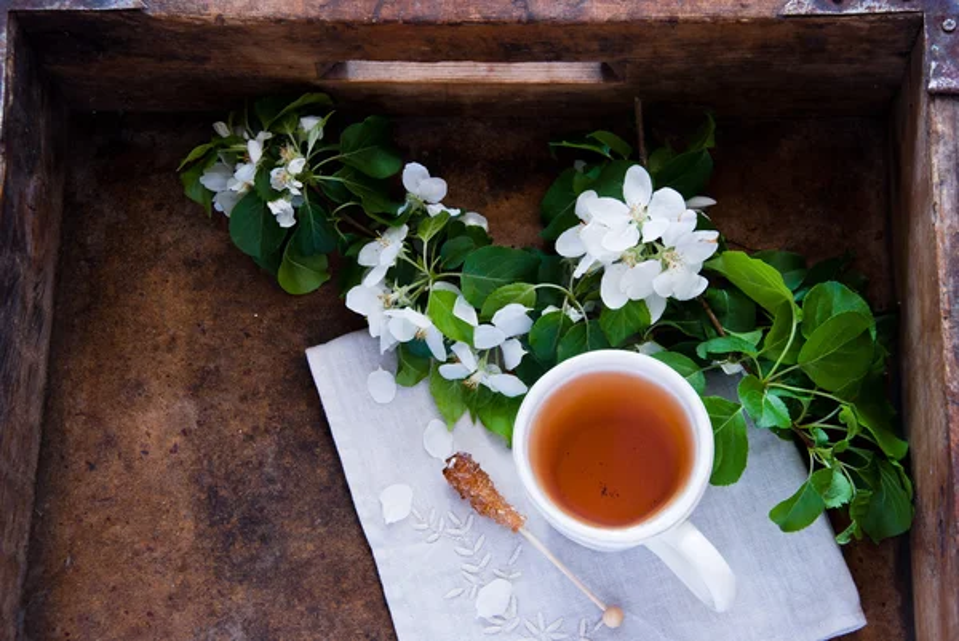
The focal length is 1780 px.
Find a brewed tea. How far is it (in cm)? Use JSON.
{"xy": [611, 448], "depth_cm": 79.0}
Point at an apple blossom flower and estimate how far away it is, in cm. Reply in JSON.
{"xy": [636, 211], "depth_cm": 77.1}
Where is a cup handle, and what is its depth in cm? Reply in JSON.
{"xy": [696, 565], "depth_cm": 74.2}
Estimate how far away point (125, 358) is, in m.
0.87
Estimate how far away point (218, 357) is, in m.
0.87
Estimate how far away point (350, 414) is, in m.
0.86
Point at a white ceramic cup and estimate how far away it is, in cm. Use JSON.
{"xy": [673, 513], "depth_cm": 74.5}
